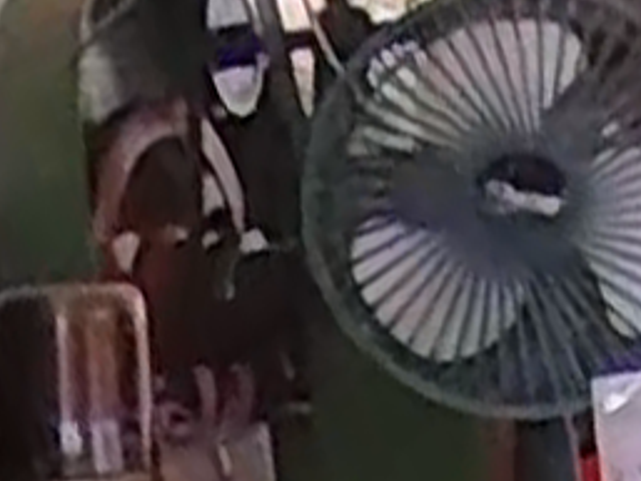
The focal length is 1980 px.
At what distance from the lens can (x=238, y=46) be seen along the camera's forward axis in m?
1.370

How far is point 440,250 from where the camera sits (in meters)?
0.745

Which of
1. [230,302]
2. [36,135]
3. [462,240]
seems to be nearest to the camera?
[462,240]

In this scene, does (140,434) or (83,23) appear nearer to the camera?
(140,434)

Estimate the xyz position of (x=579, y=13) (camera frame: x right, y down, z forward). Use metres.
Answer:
(0.102, -0.089, 0.771)

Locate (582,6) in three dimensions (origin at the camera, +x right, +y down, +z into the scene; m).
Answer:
(0.103, -0.092, 0.773)

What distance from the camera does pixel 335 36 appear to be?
134.4 centimetres

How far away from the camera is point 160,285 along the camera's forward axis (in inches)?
50.75

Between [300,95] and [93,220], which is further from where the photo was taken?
[300,95]

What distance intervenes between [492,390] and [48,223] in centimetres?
50.7

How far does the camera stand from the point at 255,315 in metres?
1.315

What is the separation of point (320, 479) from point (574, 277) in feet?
1.712

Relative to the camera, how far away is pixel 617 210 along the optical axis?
74.7 centimetres

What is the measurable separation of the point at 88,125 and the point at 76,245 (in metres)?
0.080

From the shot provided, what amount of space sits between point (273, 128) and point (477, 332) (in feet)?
2.142

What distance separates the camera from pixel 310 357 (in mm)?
1304

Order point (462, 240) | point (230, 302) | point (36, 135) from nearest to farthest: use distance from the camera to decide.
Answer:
point (462, 240) < point (36, 135) < point (230, 302)

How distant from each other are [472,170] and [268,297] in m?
0.581

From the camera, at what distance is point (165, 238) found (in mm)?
1289

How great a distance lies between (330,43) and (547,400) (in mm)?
608

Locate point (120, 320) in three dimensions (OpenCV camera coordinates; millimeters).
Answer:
(-76, 31, 769)

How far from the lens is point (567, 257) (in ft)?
2.445

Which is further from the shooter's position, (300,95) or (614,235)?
(300,95)
